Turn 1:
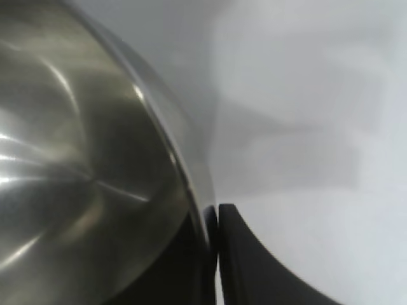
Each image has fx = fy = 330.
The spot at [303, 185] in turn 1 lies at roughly 16.3cm from the camera.
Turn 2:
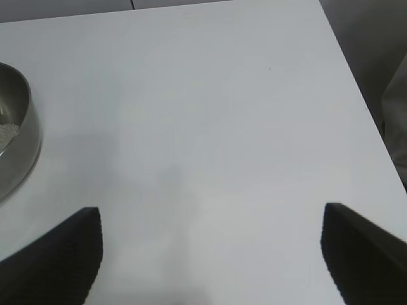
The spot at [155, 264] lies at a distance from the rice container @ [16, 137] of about 18.9cm.
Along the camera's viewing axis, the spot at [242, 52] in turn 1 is 16.9cm out.
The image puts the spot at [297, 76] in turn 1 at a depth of 16.1cm.
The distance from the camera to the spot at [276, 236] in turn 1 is 16.8cm.
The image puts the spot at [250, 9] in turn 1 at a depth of 16.7cm.
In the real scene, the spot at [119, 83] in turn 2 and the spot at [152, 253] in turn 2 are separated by 26.1cm, point to point.
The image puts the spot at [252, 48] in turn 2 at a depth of 52.0cm.
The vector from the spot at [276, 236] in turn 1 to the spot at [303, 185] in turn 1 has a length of 3.0cm.
